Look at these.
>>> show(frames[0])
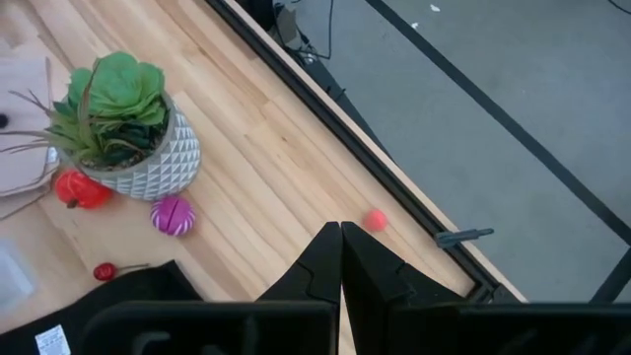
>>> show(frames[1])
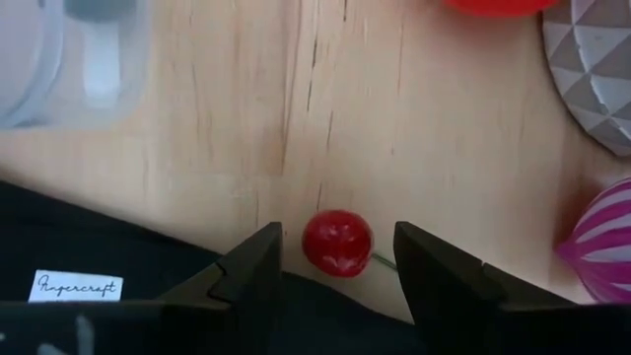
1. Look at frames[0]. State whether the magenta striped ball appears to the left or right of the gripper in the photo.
Left
